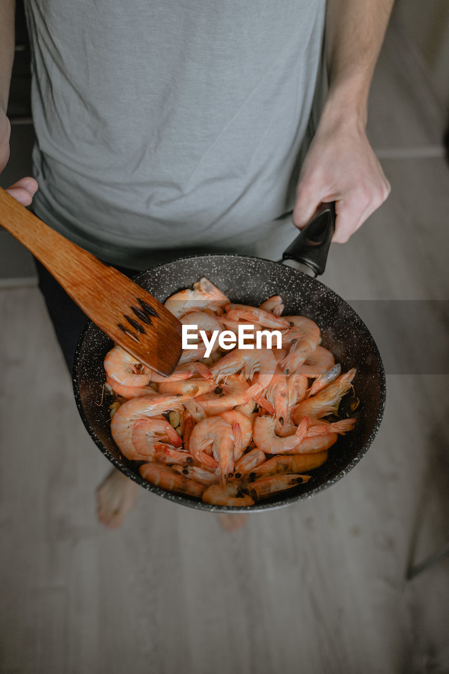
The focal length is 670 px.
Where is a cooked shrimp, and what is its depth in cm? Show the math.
Pixel: (288, 464)
Edges: (236, 471), (327, 457)
Size in pixels = √((327 - 236)² + (471 - 457)²) = 92 px
Actual size ≈ 7.5 cm
Distance from the camera = focal length · actual size / size in pixels = 670 · 7.5 / 92 = 54.6 cm
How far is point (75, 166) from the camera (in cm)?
62.0
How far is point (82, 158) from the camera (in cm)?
61.8
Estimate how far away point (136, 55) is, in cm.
55.1
